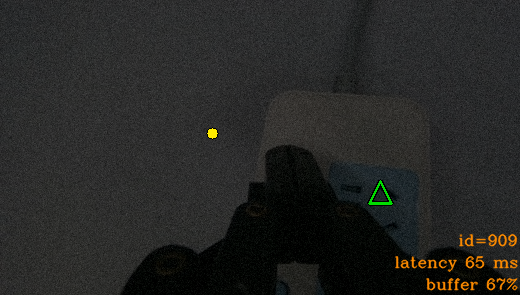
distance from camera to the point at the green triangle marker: 10.6 cm
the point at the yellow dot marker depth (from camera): 16.0 cm
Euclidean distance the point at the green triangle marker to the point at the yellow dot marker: 9.7 cm
